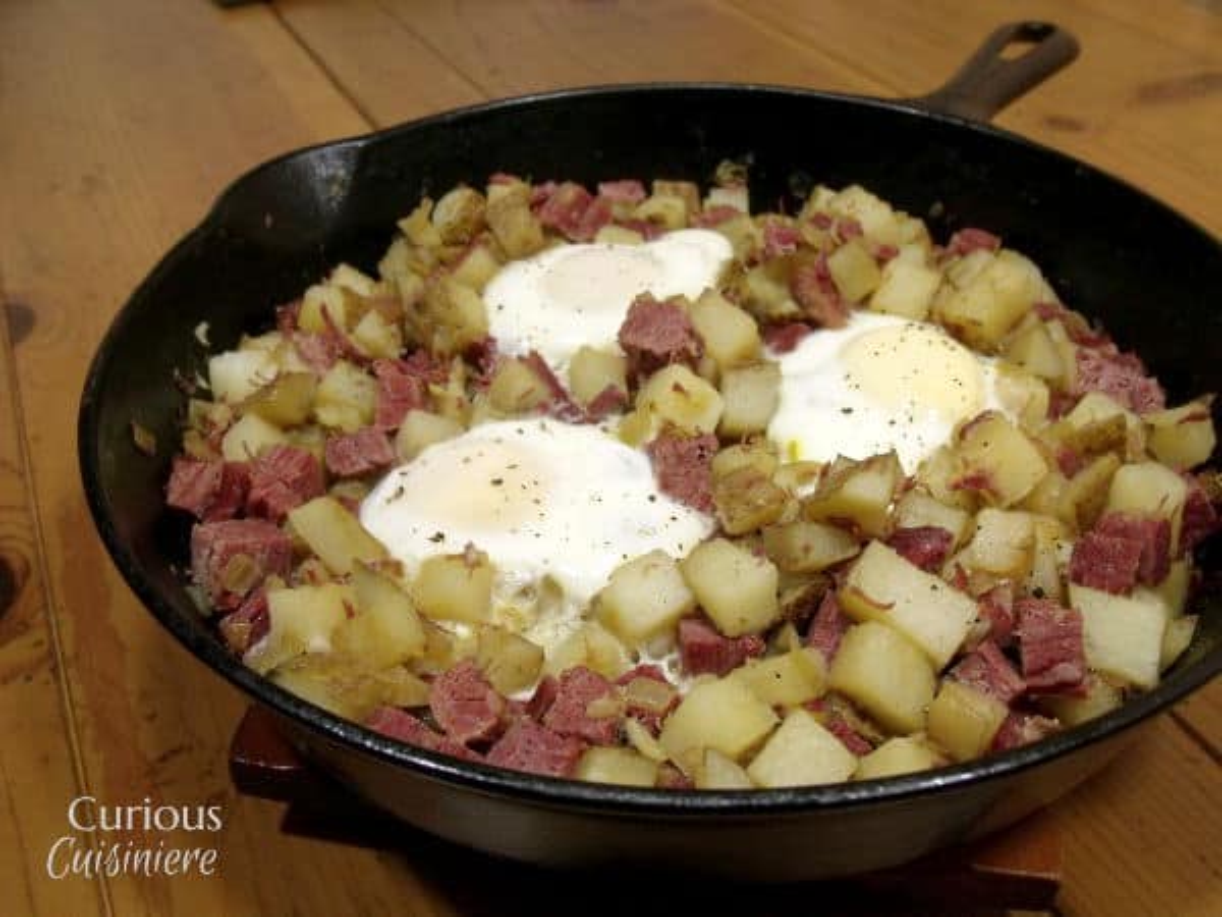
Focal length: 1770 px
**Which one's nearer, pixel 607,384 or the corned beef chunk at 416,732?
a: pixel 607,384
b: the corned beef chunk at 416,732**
b

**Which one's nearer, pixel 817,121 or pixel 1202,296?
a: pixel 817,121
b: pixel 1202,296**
b

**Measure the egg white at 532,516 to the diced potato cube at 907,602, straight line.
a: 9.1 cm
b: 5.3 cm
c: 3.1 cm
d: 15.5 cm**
a

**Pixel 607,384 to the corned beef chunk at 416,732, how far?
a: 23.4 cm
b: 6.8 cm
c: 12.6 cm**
c

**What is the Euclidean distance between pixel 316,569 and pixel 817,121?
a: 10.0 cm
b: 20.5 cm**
b

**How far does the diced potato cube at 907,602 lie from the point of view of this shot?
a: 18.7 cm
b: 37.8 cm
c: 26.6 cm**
b

